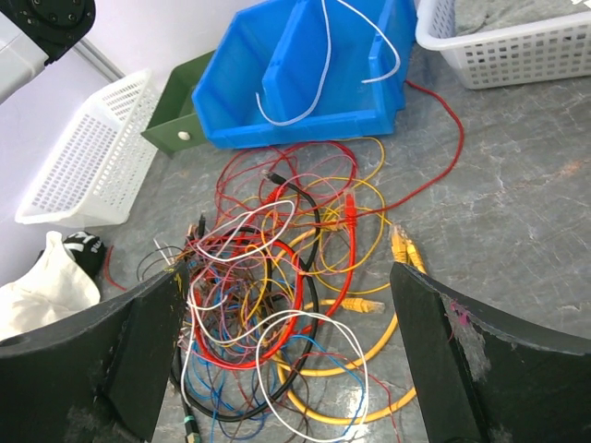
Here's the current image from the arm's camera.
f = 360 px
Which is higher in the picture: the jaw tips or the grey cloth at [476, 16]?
The grey cloth at [476, 16].
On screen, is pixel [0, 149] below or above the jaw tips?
Above.
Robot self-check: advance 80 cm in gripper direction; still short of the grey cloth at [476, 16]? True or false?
False.
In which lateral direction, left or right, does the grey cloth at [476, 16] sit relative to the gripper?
right
